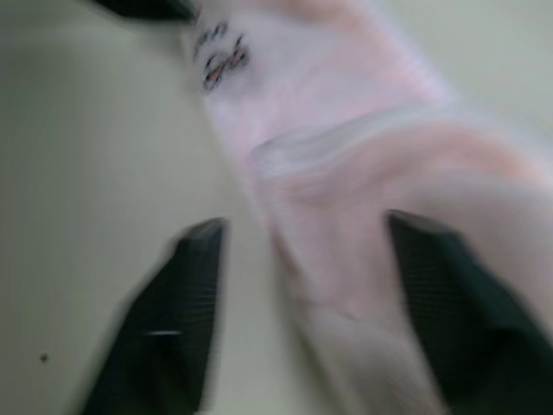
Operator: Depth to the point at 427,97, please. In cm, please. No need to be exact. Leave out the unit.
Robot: 17
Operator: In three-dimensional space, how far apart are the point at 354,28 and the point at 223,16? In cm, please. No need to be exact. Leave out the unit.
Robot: 8
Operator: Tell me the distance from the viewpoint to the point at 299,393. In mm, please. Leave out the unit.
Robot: 108
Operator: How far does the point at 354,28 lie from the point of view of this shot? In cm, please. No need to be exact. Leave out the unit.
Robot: 21
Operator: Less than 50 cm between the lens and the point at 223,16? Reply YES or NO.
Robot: YES
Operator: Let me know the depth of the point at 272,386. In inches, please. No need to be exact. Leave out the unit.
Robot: 4
